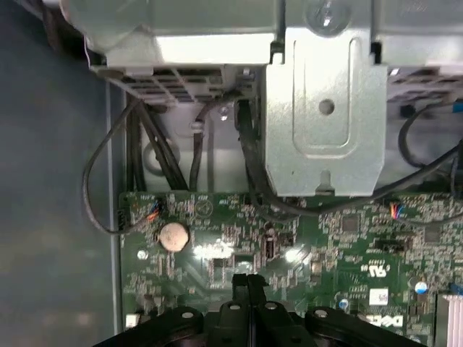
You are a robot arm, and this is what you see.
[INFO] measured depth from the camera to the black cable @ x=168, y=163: 20.9 cm
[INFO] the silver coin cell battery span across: 2.1 cm
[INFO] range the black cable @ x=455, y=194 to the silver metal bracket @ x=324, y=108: 14.2 cm
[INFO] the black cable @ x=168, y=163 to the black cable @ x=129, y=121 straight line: 4.3 cm
